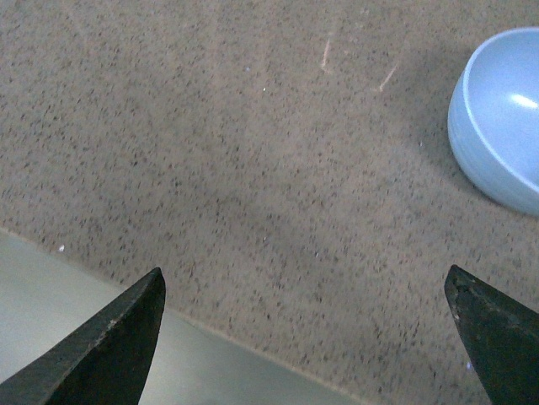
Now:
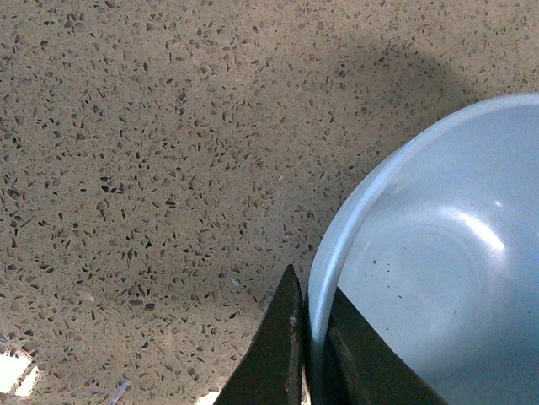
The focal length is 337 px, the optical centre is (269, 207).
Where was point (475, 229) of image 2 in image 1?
out of view
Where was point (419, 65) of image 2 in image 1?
out of view
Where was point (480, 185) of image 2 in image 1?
out of view
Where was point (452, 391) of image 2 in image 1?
out of view
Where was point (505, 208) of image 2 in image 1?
out of view
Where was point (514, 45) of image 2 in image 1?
out of view
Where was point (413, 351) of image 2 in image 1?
out of view
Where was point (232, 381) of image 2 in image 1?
on the gripper
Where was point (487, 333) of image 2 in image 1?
out of view
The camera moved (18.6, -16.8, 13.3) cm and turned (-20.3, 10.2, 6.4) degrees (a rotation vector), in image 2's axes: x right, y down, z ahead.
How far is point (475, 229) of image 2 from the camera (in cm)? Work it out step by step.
Match in image 1: out of view, so can't triangulate
Estimated depth ≈ 13.3 cm
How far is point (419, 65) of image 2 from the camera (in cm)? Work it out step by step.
Match in image 1: out of view, so can't triangulate
Estimated depth ≈ 14.7 cm
